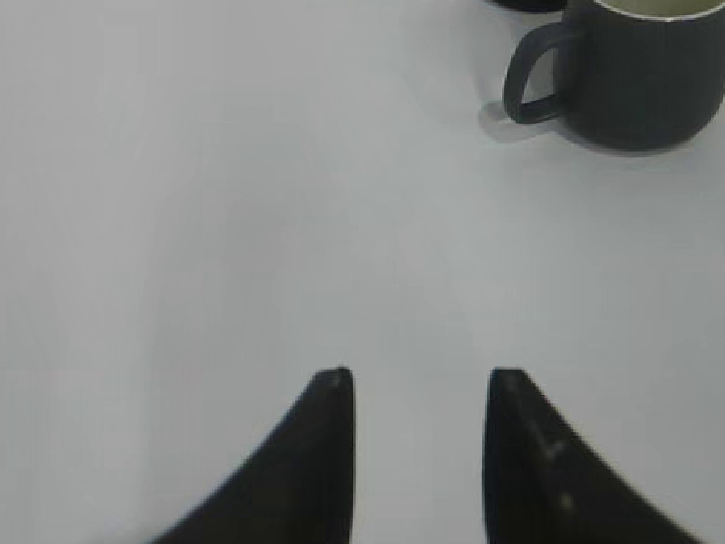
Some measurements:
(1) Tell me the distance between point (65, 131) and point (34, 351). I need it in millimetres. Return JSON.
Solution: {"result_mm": 155}
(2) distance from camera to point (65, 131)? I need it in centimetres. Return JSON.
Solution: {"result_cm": 45.3}
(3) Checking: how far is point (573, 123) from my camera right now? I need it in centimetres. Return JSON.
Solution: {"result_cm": 39.6}
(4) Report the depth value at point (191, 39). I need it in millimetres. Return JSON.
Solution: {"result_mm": 500}
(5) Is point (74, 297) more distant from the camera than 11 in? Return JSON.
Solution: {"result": true}
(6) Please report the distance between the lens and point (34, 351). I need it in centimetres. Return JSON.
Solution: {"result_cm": 35.7}
